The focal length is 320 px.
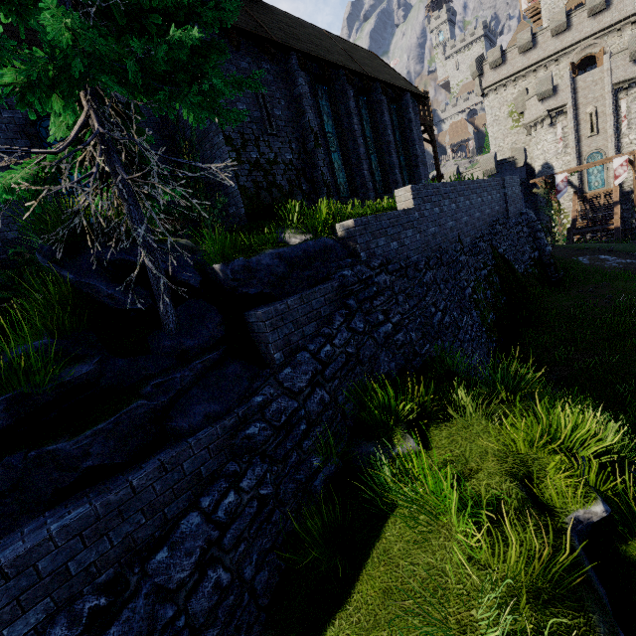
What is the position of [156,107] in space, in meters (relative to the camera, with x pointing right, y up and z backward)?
(-2.27, 2.95, -4.47)

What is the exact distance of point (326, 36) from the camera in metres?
15.4

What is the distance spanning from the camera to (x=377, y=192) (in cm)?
1544

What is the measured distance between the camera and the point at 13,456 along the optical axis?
3463mm

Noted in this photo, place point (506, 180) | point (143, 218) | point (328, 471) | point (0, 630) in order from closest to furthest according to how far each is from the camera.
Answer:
point (0, 630) → point (143, 218) → point (328, 471) → point (506, 180)

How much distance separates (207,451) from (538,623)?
149 inches

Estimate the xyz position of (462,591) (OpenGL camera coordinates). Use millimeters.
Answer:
(1345, -2546, -2957)

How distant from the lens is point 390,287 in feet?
25.0

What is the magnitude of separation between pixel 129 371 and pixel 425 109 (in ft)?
94.0

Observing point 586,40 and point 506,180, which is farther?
point 586,40

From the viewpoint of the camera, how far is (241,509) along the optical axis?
4.31 m

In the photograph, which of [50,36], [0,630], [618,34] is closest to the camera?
[50,36]

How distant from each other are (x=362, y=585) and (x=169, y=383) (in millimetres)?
3413

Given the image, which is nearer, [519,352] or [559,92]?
[519,352]

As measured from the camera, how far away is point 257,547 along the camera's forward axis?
4.32 m

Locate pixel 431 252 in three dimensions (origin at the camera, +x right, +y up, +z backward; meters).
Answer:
(3.46, 1.98, -9.66)

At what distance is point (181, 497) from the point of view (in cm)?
407

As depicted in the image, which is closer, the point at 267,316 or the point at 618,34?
the point at 267,316

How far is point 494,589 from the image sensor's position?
2.63 meters

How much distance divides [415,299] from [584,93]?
40147 mm

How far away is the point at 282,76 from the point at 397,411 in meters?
12.6

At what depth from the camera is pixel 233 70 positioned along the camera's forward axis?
1020cm

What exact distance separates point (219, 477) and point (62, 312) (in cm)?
352
